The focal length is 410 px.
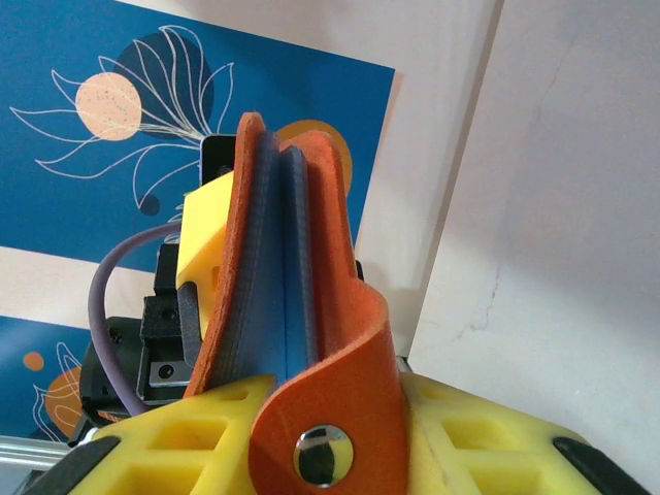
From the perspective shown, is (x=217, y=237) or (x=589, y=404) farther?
(x=589, y=404)

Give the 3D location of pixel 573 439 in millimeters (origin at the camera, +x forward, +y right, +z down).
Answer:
(63, 39, 30)

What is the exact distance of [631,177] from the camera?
31.4 cm

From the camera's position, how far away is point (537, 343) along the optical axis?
0.385 m

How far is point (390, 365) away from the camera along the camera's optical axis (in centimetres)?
7.3

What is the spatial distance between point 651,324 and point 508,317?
16.8 cm

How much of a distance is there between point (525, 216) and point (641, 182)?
0.144 meters

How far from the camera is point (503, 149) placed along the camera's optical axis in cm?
51.9

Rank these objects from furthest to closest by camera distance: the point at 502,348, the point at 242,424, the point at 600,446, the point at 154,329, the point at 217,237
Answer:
the point at 502,348 → the point at 600,446 → the point at 154,329 → the point at 217,237 → the point at 242,424

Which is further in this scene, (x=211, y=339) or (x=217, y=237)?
(x=217, y=237)

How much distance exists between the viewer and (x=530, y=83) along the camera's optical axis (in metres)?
0.484

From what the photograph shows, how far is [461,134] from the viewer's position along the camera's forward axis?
67.6 centimetres

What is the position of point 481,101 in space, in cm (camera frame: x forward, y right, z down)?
(61.3, 23.3, -22.2)

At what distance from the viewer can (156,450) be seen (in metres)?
0.062

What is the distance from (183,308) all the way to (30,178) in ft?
2.265

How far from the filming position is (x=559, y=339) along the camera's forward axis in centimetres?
35.8

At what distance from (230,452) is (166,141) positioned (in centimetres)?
66.8
